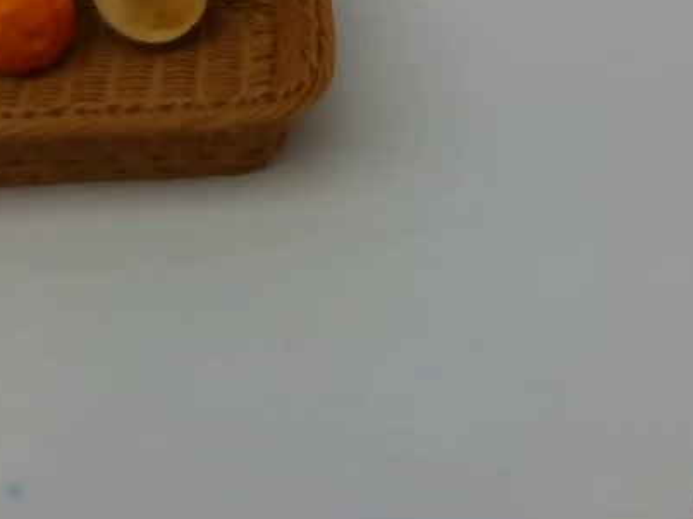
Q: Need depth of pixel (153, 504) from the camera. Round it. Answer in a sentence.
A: The distance between the lens and pixel (153, 504) is 0.42m.
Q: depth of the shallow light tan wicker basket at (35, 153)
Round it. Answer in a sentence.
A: From the lens, the shallow light tan wicker basket at (35, 153) is about 0.51m away.
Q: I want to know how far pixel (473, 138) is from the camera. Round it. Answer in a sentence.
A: Pixel (473, 138) sits 0.56m from the camera.
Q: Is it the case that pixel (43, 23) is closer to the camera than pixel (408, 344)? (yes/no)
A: no
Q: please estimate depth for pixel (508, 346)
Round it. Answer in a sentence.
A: In this image, the depth of pixel (508, 346) is roughly 0.47m.
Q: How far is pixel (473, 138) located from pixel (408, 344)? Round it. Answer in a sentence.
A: The vector from pixel (473, 138) to pixel (408, 344) has a length of 0.15m.
